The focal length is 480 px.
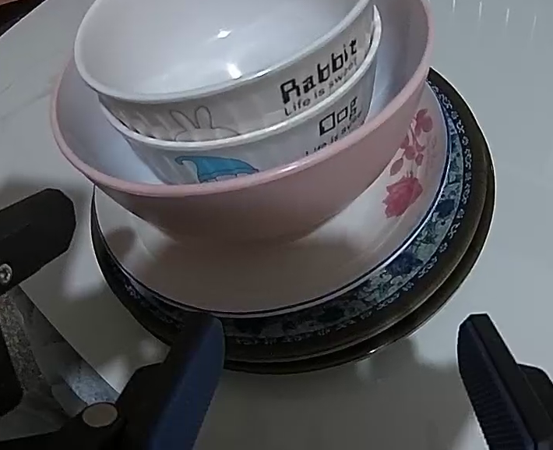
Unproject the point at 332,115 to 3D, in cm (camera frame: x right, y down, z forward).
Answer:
(1.7, -3.4, 14.5)

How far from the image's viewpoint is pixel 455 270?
181mm

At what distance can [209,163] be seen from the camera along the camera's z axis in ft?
0.486

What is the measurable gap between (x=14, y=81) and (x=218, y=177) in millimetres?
360

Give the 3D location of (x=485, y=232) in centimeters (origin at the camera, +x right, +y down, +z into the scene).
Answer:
(8.8, 0.4, 18.8)

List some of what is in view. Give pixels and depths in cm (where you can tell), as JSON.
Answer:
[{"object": "pink bowl", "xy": [269, 199], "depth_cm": 13.6}, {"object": "blue-patterned plate", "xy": [449, 191]}]

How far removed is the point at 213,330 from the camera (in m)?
0.111

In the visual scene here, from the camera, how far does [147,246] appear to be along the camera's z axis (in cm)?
20.6

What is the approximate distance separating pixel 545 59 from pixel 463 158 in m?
0.134

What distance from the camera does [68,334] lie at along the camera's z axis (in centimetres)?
23.1

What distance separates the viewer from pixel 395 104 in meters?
0.133

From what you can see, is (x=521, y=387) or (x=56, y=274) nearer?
(x=521, y=387)

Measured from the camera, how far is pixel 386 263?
0.171 metres

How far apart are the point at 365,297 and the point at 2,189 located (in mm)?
275

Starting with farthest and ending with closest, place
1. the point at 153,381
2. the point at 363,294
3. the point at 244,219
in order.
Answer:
the point at 363,294
the point at 244,219
the point at 153,381

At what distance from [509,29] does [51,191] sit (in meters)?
0.312

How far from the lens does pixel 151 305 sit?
0.618ft

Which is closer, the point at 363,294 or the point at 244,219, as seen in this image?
the point at 244,219
